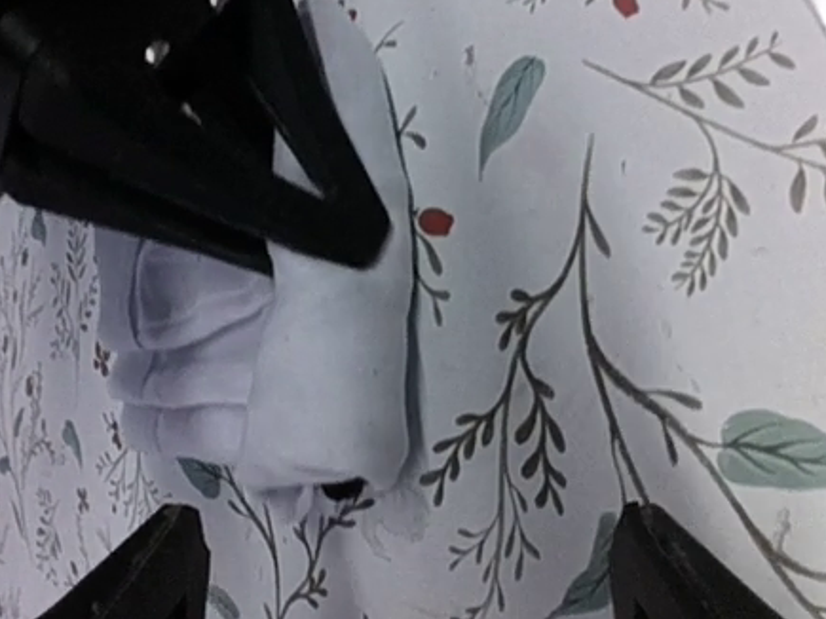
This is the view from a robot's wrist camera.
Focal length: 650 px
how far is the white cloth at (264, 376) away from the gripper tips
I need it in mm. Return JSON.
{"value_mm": 54}

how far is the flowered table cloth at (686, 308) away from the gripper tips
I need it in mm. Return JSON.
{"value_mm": 68}

